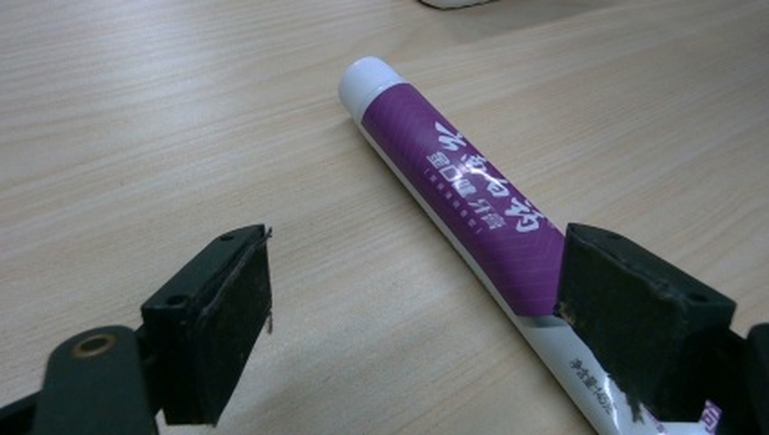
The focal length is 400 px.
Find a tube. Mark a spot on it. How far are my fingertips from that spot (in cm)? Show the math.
Where the fingertips would meet: at (418, 243), depth: about 11.4 cm
Tube: at (505, 240), depth: about 13.4 cm
Ahead = object depth - fingertip depth = 13.4 - 11.4 = 2.0 cm
Right of the fingertips: about 3.1 cm
Down from the fingertips: about 0.0 cm
Straight-line distance = sqrt(ahead^2 + right^2 + down^2) = sqrt(2.0^2 + 3.1^2 + 0.0^2) = 3.7 cm
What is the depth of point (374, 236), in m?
0.15
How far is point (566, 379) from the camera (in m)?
0.12
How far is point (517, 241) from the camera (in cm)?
13.2
